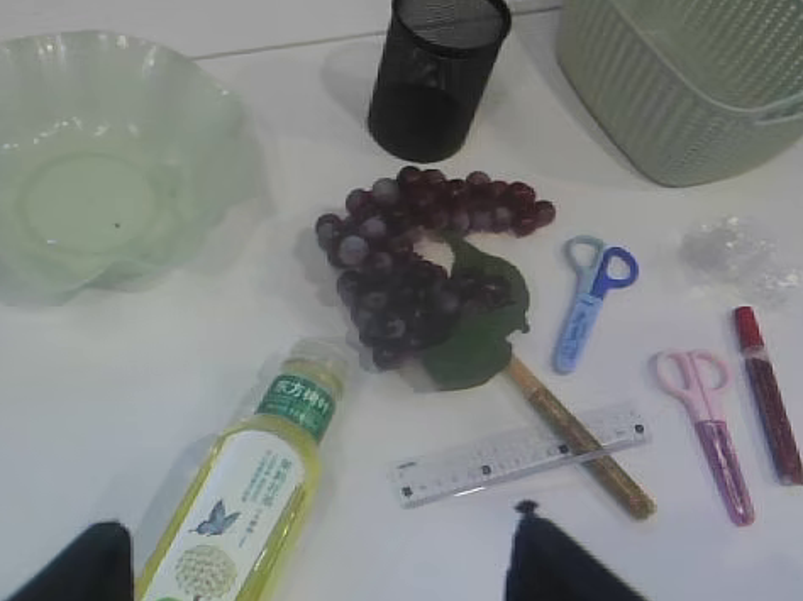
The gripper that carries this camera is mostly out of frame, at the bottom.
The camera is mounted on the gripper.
Please estimate how far the green neck label lies ahead of the gripper tips along its pointing axis. [inches] -> 12.6 inches
Horizontal alignment with the grape located at [351, 253] requires moving which way, left or right? -> right
Estimate the gripper-frame move that brings the fingertips to the bottle. [inches] -> left 2.0 inches, down 6.5 inches, forward 8.9 inches
Which direction, left or right, aligns the end effector with the ruler? -> right
Checking: how far is the ruler from my camera right now (inches)? -> 20.0 inches
Give the lateral move that would center the gripper on the green neck label. [inches] -> left 0.4 inches
I need the approach-axis distance from the fingertips to the grape located at [351, 253]. [inches] -> 15.8 inches
